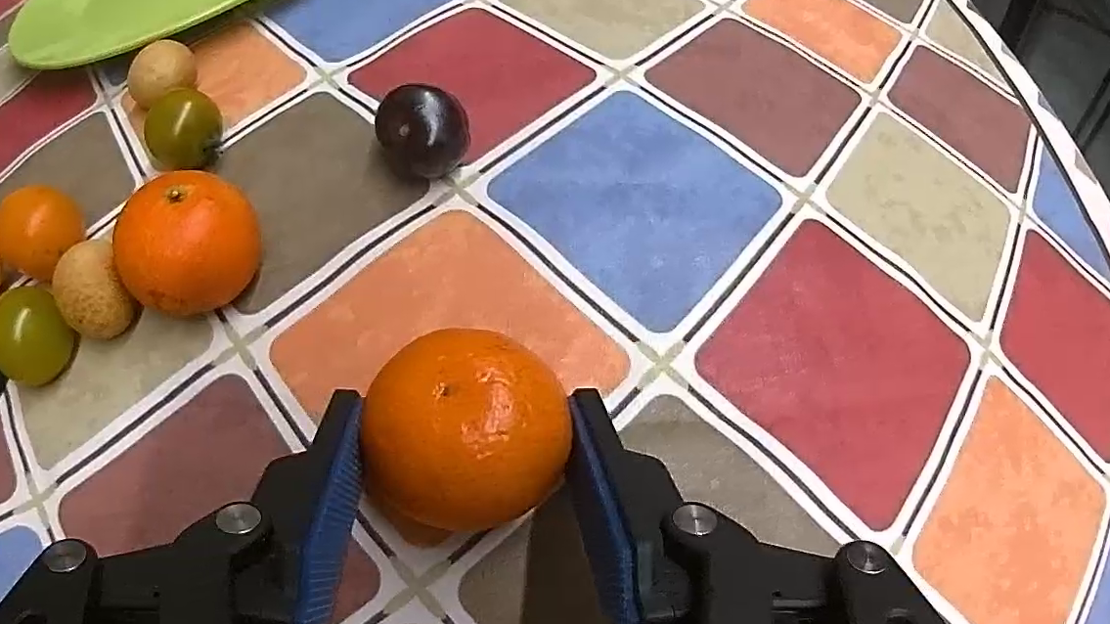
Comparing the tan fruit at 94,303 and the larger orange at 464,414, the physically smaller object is the tan fruit.
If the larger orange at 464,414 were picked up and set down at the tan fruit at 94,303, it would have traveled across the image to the left.
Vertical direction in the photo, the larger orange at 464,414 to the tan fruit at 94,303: up.
